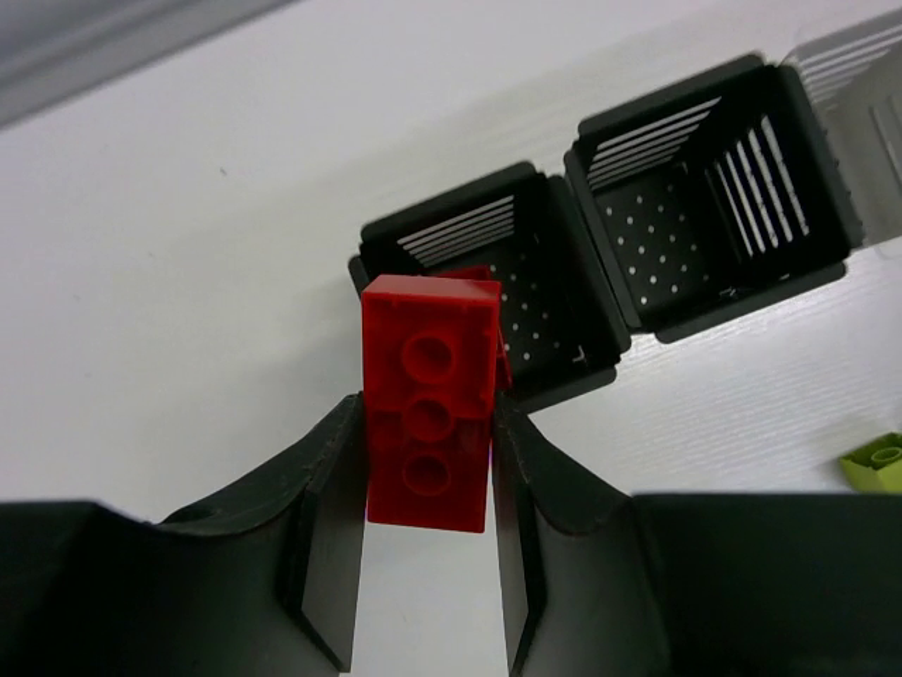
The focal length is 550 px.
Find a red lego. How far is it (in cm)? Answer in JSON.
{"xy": [430, 327], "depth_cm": 12.8}
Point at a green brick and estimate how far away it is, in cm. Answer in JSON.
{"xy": [871, 468], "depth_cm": 26.2}
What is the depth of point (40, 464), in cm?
33.2
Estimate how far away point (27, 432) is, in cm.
33.4
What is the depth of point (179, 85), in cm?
32.8
